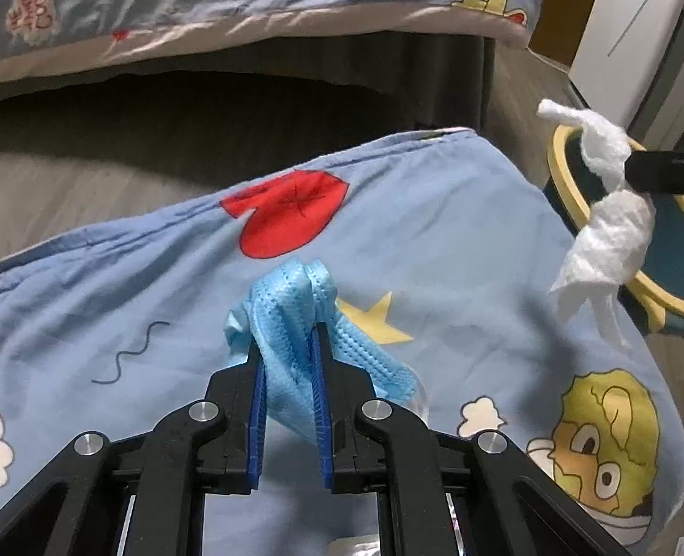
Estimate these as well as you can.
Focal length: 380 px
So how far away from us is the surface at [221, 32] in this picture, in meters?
0.40 meters
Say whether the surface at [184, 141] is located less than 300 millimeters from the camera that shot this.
no
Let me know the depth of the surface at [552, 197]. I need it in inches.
12 inches
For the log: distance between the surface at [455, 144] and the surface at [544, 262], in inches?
5 inches
